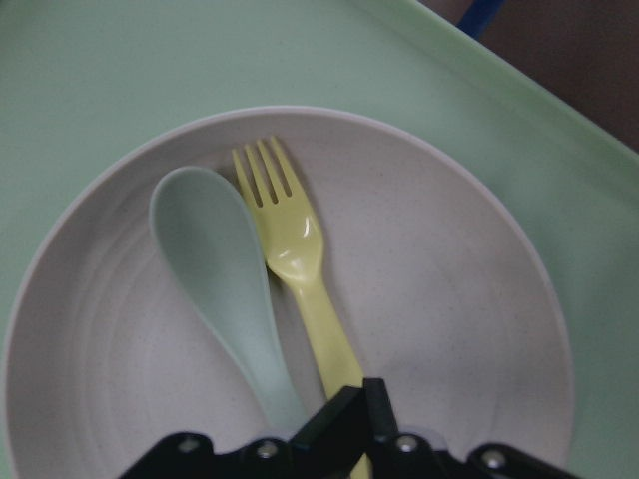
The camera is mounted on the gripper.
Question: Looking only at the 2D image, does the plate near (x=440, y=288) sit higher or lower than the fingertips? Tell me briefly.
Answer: The plate near (x=440, y=288) is higher in the 2D image.

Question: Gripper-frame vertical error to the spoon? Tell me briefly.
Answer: Jog 59 mm up.

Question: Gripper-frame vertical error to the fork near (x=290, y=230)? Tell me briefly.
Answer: Jog 59 mm up.

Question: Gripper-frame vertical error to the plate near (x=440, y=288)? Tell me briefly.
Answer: Jog 35 mm up.

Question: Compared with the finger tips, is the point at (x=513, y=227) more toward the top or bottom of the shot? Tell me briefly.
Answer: The point at (x=513, y=227) is nearer the top of the shot than the finger tips.

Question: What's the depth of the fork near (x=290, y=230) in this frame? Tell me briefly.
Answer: Around 186 mm.

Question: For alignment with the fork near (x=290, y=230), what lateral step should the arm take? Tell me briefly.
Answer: It comes to 25 mm left.

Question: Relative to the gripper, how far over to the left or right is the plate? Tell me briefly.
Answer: Estimate: 36 mm right.

